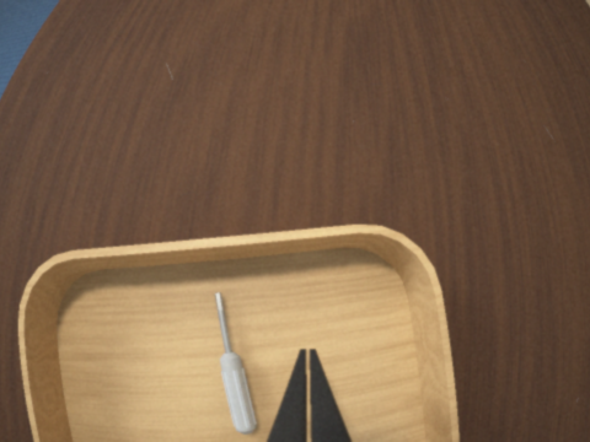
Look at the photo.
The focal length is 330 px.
three-part TCP move to the screwdriver at 235,379:
39 mm to the left, 35 mm down and 22 mm forward.
end effector line-up move for point 176,112:
95 mm to the left and 110 mm up.
planar TCP move to point 370,10:
64 mm to the right and 221 mm up.
